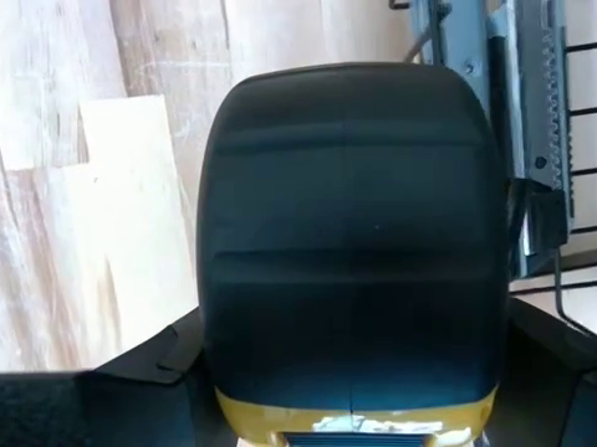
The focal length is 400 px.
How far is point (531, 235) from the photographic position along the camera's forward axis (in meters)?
0.187

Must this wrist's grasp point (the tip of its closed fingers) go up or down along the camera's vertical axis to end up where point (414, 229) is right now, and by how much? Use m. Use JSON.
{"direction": "up", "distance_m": 0.019}

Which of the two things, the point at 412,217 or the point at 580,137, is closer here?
the point at 412,217

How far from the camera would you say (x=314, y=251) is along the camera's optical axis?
66mm

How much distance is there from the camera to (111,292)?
232mm

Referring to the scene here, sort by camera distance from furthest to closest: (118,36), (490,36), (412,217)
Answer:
(118,36), (490,36), (412,217)

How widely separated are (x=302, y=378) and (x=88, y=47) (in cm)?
21.7

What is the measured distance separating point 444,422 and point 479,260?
0.097 feet

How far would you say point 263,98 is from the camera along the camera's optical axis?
0.070 meters

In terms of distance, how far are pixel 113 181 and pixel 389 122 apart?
19.7 cm

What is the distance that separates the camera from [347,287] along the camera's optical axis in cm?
6.5

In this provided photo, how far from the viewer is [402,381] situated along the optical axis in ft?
0.219

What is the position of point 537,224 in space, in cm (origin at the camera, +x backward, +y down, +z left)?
(-18.6, 0.0, -11.3)

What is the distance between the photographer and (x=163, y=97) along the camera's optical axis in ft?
0.722

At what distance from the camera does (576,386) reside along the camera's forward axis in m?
0.058

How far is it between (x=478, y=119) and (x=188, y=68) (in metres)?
0.188

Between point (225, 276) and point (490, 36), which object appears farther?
point (490, 36)

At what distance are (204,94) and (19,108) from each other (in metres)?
0.095

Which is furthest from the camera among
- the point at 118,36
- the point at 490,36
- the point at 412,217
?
the point at 118,36

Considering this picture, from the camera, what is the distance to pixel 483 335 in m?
0.064

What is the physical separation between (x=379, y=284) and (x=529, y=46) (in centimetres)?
17.2

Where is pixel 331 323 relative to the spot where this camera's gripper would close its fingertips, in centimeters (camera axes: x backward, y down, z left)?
(4.2, -0.4, 1.1)

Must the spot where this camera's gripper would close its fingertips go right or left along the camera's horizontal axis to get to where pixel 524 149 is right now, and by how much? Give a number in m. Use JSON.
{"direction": "right", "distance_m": 0.088}

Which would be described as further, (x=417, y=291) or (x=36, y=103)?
(x=36, y=103)

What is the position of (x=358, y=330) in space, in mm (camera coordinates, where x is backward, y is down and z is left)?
(-66, 17, -10)

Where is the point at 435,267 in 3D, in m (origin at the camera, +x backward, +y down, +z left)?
(-0.063, 0.007, -0.022)

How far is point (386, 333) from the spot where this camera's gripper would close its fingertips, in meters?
0.043
